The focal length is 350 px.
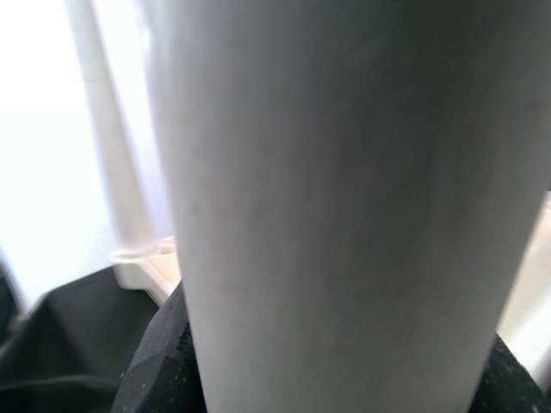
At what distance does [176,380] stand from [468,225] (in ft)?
0.174

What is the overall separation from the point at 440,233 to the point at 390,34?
26 mm

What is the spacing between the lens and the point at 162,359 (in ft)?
0.203

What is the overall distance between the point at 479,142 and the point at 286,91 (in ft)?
0.080

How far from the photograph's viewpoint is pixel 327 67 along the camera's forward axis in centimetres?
4.0

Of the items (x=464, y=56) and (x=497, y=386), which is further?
(x=497, y=386)

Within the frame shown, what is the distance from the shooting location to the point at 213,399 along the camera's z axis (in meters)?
0.063

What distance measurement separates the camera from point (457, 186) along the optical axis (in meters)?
0.044

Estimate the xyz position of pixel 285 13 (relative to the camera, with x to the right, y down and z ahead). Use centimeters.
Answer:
(0.1, -2.1, 3.9)

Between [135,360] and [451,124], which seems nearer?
[451,124]

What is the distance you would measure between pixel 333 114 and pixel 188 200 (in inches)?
1.05

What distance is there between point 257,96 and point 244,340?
0.126 ft

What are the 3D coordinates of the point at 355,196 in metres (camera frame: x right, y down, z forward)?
(0.010, 0.000, 0.044)

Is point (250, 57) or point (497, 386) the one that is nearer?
point (250, 57)

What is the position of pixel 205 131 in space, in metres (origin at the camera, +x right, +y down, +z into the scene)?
(-0.009, -0.009, 0.048)

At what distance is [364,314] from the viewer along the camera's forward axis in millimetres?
51

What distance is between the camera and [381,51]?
0.126 ft

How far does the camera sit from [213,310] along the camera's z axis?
0.059 m

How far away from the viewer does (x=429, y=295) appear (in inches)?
1.97

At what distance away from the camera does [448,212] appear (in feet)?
0.149
